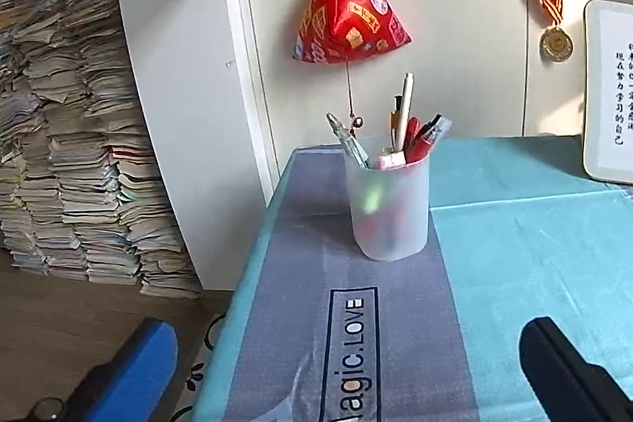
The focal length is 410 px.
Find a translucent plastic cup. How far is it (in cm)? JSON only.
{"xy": [390, 202], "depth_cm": 35.0}
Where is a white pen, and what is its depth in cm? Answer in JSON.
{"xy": [409, 78], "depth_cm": 35.0}
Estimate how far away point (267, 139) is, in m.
0.83
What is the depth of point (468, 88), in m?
0.75
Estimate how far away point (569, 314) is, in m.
0.29
